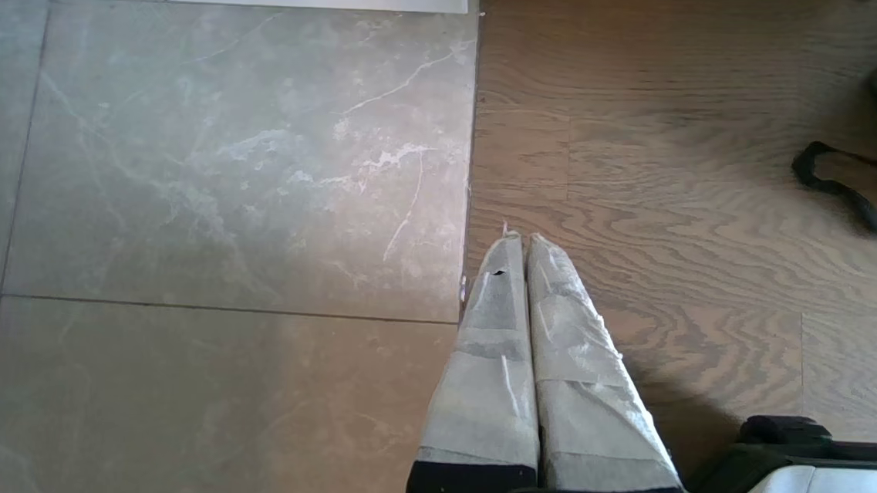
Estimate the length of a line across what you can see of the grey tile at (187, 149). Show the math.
True size ≈ 59.5 cm
Endpoints: (31, 139), (467, 167)
Size in the image = √((467 − 31)² + (167 − 139)²) = 437 px
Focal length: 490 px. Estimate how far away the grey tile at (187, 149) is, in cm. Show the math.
Distance = focal length × true size ÷ size in the image = 490 × 59.5 ÷ 437 = 66.7 cm
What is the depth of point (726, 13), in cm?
67.6
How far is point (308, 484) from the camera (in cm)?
59.8
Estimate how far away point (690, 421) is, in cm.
61.6
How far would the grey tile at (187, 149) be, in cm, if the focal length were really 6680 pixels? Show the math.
Distance = focal length × true size ÷ size in the image = 6680 × 59.5 ÷ 437 = 909.5 cm
